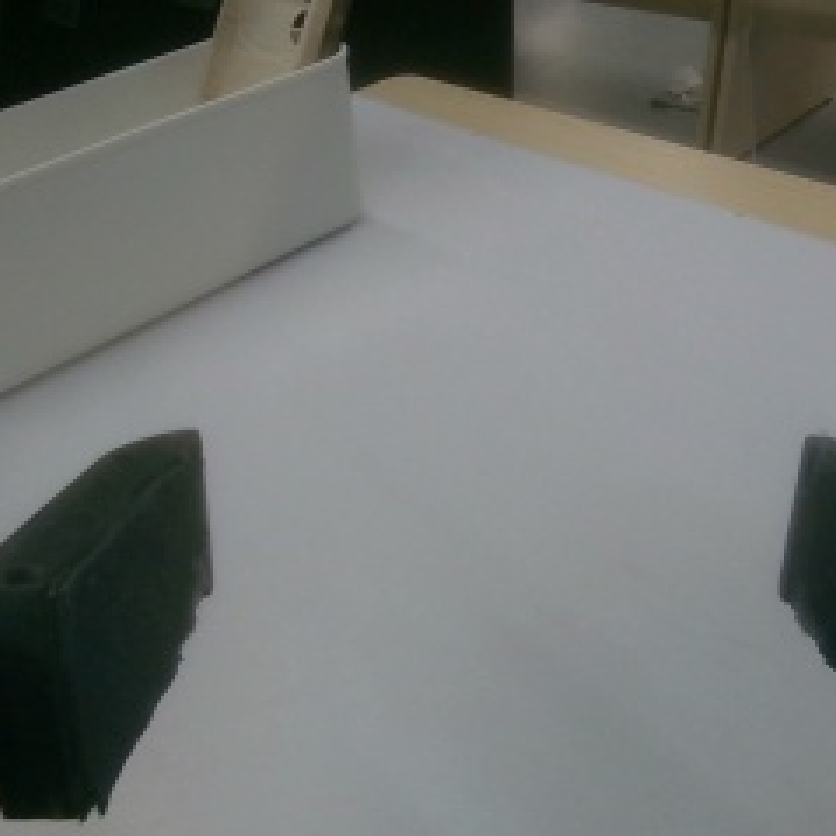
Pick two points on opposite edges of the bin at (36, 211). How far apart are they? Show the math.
Physical size ≈ 13.1 cm
Opposite edges: (30, 104), (124, 333)
Size in pixels = √((124 − 30)² + (333 − 104)²) = 248 px
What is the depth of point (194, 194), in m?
0.368
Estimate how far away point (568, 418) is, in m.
0.308
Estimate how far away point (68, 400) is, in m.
0.355
